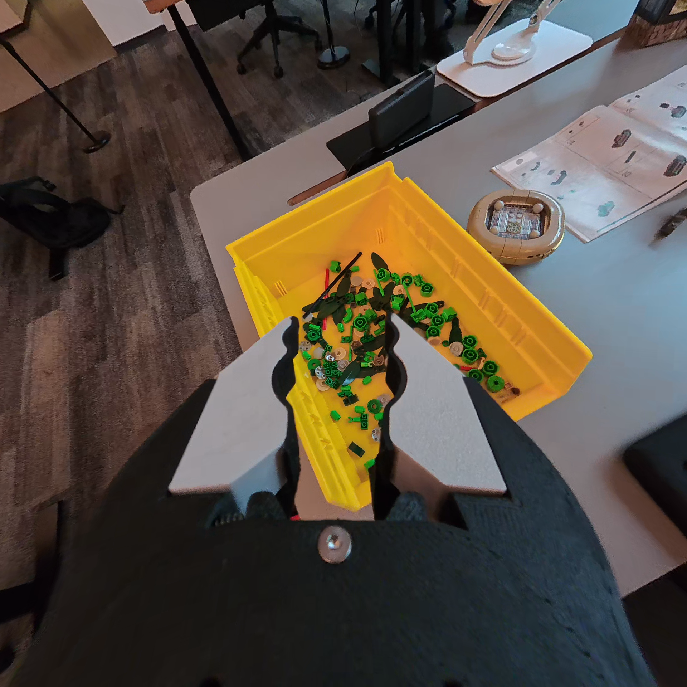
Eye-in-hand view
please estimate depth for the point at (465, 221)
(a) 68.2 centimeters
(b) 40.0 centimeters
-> b
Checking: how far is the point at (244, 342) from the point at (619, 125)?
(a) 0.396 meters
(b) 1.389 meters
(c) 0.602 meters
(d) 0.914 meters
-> c
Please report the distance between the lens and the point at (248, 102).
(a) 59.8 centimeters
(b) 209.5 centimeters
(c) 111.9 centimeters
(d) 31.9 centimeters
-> b
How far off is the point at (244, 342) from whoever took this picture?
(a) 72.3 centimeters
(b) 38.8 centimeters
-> b
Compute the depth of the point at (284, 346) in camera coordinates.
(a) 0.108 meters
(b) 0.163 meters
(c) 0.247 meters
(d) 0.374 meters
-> a
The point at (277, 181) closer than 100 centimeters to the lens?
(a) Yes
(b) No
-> a
